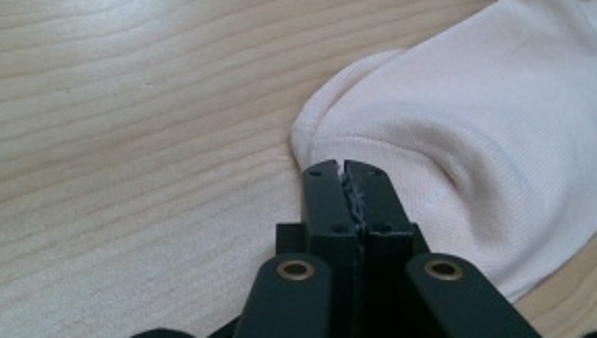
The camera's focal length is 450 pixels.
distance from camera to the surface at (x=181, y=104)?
It's roughly 12.8cm from the lens.
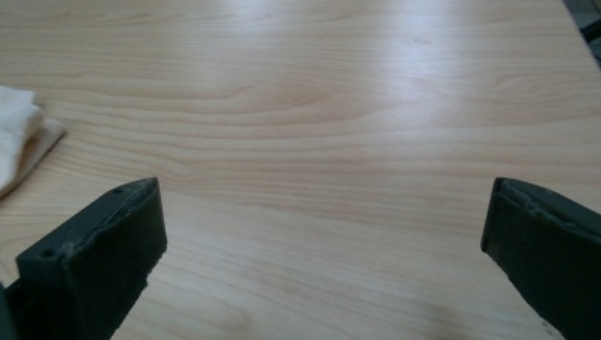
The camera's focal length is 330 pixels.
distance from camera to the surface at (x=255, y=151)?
It's roughly 16.9cm from the lens.
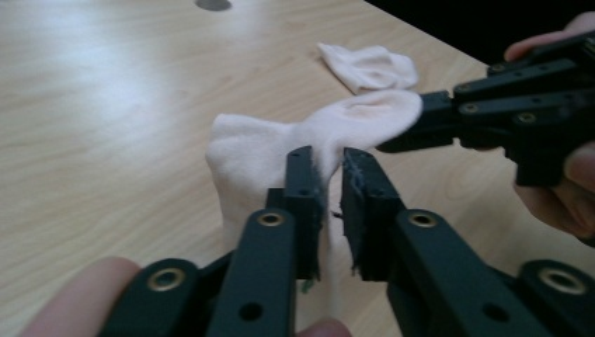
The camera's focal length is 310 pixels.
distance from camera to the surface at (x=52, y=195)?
It's roughly 19.1cm from the lens.
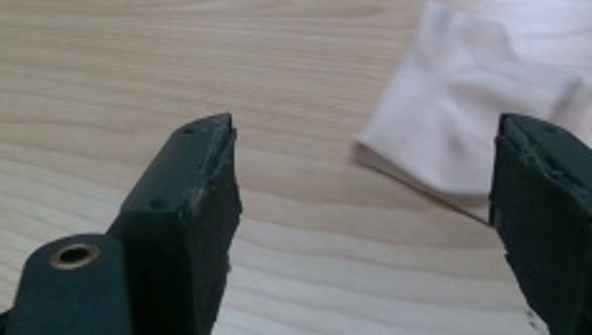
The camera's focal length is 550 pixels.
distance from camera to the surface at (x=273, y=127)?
It's roughly 22.9cm from the lens.
